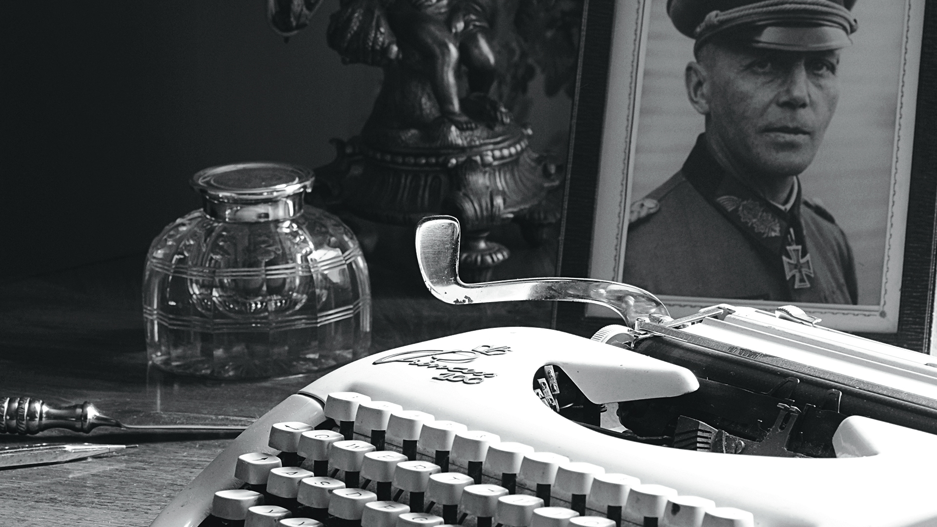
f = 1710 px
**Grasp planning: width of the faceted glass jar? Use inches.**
4.1 inches

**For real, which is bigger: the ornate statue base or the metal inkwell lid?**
The ornate statue base

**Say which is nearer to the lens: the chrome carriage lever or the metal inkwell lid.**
The chrome carriage lever

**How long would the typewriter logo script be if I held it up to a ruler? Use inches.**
2.0 inches

